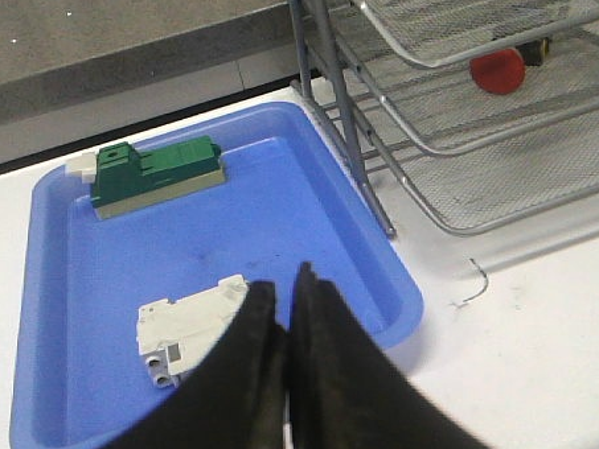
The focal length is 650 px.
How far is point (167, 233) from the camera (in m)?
0.55
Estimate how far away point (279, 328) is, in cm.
11.4
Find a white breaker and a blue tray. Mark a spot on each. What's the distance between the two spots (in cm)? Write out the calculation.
White breaker: pixel (177, 330), depth ≈ 41.0 cm
Blue tray: pixel (286, 209), depth ≈ 54.4 cm
Gap in the image plane ≈ 9.7 cm
Depth gap = 54.4 - 41.0 = 13.4 cm
Total distance = sqrt(gap in the image plane^2 + depth gap^2) = sqrt(9.7^2 + 13.4^2) = 16.5 cm
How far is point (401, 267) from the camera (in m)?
0.43
